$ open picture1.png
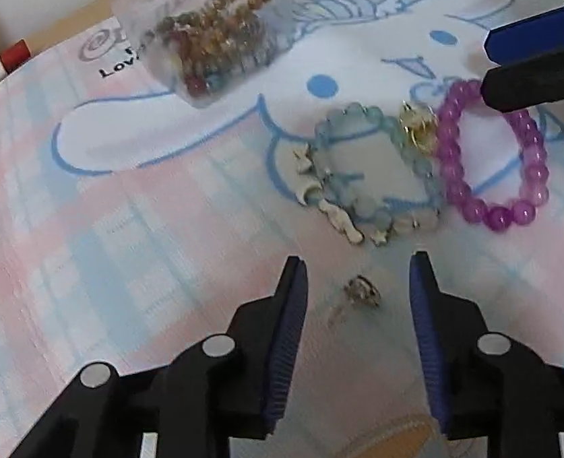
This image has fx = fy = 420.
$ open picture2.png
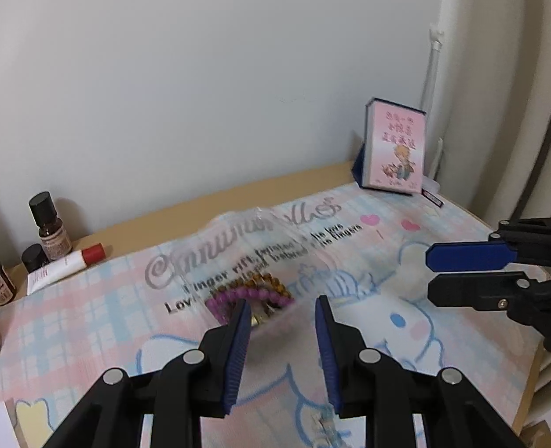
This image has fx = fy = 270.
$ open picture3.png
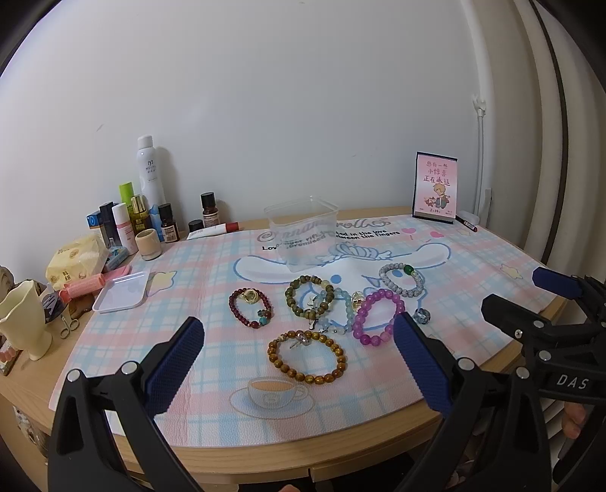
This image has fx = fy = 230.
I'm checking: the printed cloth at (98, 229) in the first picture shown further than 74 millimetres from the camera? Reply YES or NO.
YES
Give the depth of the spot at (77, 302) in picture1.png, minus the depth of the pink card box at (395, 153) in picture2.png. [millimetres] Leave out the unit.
-261
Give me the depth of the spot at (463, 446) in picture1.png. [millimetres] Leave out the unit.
103
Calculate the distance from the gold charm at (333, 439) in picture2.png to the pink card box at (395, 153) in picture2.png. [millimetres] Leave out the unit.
411
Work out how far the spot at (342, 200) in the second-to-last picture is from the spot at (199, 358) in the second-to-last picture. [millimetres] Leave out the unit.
360
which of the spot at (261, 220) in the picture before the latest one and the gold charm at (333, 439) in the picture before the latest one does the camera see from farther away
spot at (261, 220) in the picture before the latest one
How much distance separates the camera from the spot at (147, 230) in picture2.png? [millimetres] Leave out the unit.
315
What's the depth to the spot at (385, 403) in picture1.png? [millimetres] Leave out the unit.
115
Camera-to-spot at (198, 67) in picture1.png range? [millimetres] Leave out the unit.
191
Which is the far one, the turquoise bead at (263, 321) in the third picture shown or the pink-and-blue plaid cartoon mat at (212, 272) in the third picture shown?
pink-and-blue plaid cartoon mat
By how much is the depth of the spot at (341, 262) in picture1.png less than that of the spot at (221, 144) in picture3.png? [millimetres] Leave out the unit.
317
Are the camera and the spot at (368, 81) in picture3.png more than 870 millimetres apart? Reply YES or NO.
NO
